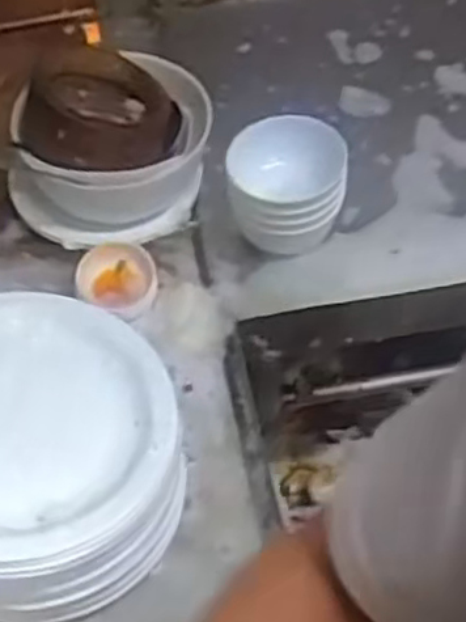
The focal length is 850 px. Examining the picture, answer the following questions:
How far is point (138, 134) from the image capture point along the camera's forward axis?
783mm

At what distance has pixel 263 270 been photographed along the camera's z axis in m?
0.825

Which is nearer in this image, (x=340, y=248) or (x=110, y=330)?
(x=110, y=330)

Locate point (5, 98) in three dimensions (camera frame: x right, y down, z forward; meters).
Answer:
(-0.260, -0.241, 0.999)

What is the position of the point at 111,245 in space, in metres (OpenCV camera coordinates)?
(-0.116, -0.062, 0.824)

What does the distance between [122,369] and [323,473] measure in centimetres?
53.6

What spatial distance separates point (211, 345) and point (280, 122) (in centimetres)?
21.2

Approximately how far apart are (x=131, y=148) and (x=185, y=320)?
0.530 ft

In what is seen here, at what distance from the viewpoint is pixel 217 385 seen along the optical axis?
75.8 centimetres

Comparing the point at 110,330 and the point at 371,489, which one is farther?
the point at 110,330

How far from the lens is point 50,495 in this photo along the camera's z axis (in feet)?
1.879

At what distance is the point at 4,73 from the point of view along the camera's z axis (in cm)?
103.0

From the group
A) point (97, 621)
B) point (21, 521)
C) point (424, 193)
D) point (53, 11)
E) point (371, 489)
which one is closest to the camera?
point (371, 489)

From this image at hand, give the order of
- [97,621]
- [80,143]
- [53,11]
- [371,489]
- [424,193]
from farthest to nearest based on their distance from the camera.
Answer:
[53,11] > [424,193] > [80,143] > [97,621] > [371,489]

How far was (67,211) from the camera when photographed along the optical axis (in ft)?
2.678

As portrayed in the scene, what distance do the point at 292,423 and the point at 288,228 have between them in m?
0.414

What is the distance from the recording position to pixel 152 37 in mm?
1128

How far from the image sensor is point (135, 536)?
577mm

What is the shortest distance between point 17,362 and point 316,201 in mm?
303

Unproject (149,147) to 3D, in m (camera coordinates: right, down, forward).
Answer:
(-0.077, -0.148, 0.803)

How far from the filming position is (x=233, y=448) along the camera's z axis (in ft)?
2.336

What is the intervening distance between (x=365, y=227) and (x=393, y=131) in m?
0.125

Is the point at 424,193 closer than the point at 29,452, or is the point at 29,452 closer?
the point at 29,452
